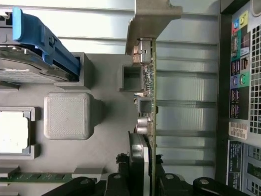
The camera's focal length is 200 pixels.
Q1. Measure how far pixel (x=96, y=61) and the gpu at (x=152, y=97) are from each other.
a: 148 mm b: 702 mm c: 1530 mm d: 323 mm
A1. a: 148 mm

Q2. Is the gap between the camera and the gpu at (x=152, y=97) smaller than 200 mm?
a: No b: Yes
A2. b: Yes

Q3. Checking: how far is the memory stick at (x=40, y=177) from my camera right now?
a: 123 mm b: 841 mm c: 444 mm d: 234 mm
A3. d: 234 mm

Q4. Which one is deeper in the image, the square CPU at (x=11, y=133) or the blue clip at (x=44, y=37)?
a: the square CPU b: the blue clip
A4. a: the square CPU

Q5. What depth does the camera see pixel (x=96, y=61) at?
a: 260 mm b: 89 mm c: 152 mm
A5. a: 260 mm

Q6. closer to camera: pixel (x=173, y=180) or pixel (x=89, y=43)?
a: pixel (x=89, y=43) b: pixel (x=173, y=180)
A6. b: pixel (x=173, y=180)

